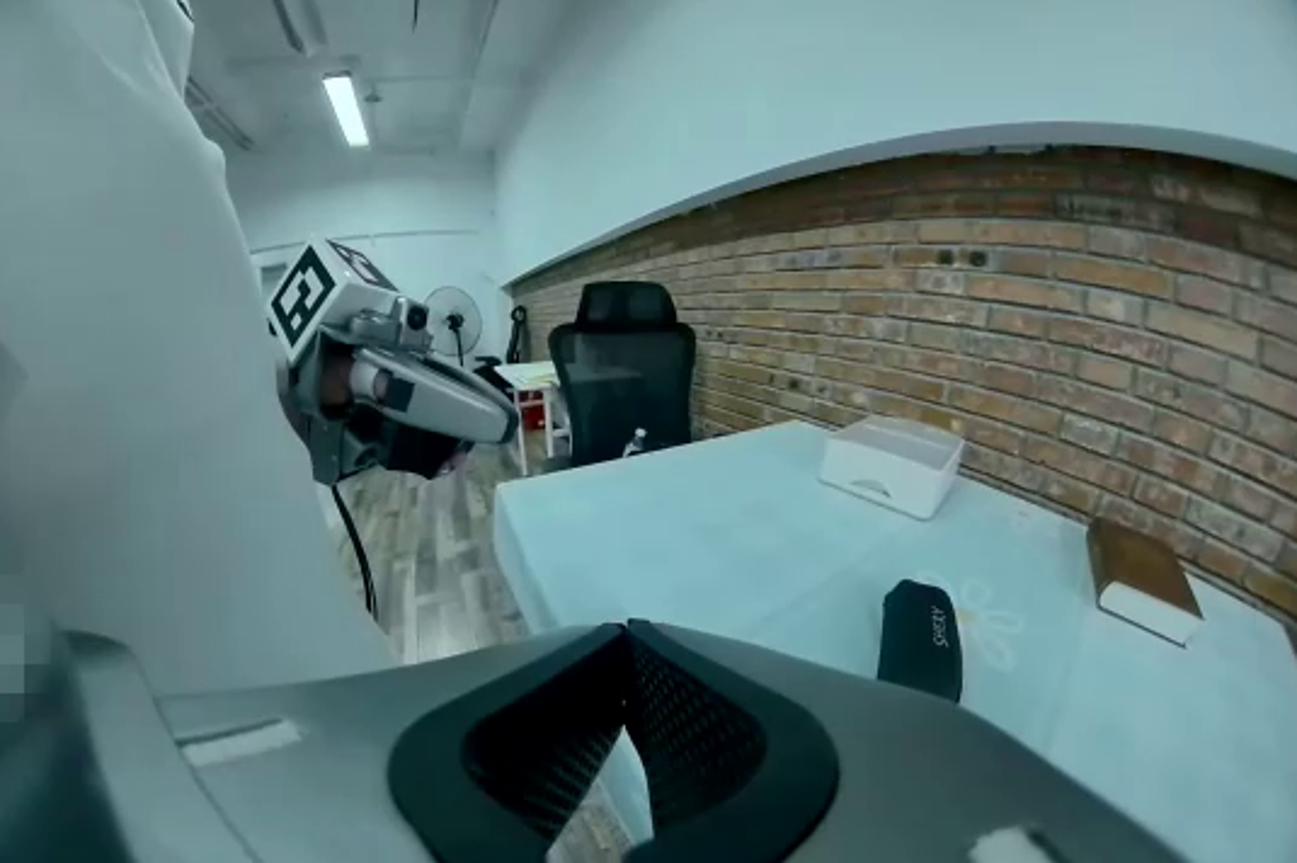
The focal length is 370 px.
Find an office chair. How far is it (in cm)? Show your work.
Location: (631, 386)
Endpoints: (559, 380), (695, 353)
Span in pixels = √((695 - 559)² + (380 - 353)²) = 139 px
Actual span ≈ 47.0 cm
Depth = focal length × actual span / span in pixels = 370 × 47.0 / 139 = 125.1 cm
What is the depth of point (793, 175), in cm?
78.0
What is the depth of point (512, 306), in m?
4.000
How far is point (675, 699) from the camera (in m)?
0.087
